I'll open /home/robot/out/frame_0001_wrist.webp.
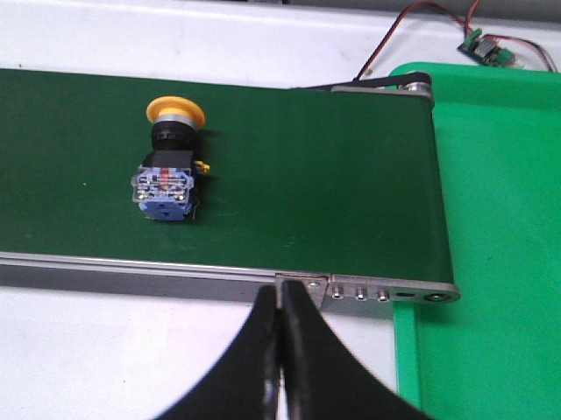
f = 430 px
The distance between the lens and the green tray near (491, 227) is 13.7 inches.
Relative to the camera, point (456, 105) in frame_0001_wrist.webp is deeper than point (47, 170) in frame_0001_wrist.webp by 4.6 inches.
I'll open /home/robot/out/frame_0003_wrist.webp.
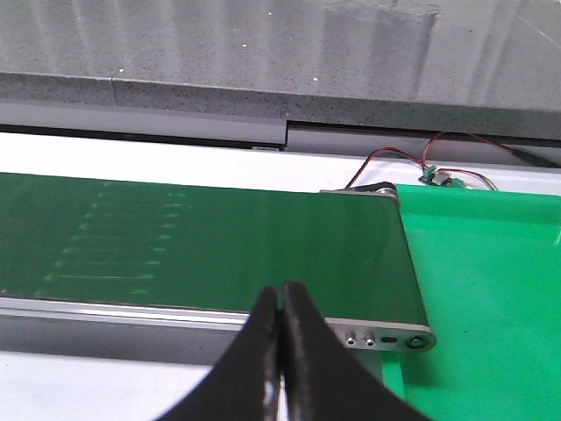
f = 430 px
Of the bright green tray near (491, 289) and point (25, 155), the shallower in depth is the bright green tray near (491, 289).
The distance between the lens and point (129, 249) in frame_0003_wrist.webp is 13.9 inches.
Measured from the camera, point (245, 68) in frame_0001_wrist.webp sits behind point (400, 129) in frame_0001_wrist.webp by 4.3 inches.
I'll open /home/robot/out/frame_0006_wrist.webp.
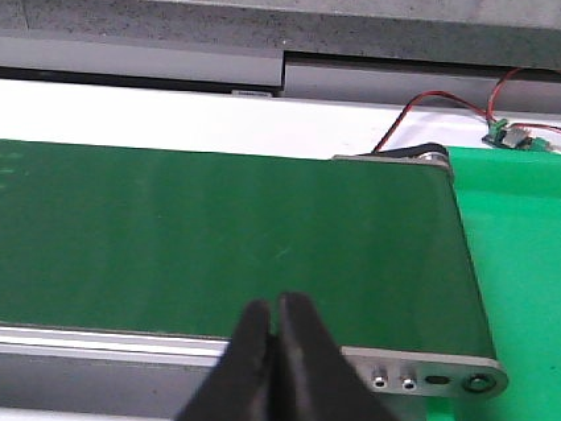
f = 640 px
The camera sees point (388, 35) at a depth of 20.4 inches.
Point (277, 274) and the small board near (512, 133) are 11.1 inches apart.
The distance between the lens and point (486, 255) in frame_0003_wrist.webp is 17.5 inches.
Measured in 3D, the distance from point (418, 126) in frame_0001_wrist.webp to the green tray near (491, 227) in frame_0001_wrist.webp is 4.2 inches.
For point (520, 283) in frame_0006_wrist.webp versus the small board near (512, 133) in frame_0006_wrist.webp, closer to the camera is point (520, 283) in frame_0006_wrist.webp.
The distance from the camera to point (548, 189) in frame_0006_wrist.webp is 19.1 inches.
